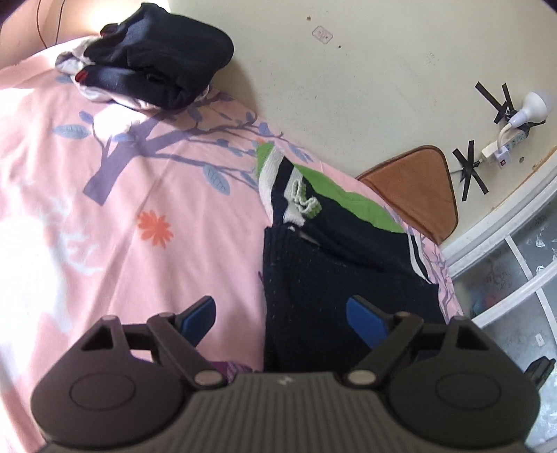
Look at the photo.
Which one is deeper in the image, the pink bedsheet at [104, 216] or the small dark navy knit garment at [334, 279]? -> Looks like the small dark navy knit garment.
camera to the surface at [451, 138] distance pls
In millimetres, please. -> It's about 476mm away.
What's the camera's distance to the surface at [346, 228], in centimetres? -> Roughly 31.7cm.
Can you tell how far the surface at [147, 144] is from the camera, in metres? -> Depth: 0.223m.
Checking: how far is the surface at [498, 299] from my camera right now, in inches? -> It's 22.7in away.
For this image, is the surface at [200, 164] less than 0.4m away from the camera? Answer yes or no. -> yes
